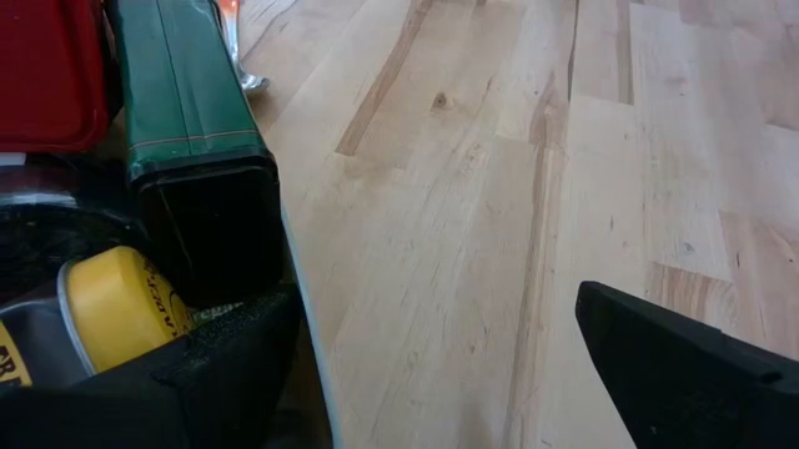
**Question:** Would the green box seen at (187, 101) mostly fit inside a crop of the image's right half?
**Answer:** no

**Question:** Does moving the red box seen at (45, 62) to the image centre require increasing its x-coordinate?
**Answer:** yes

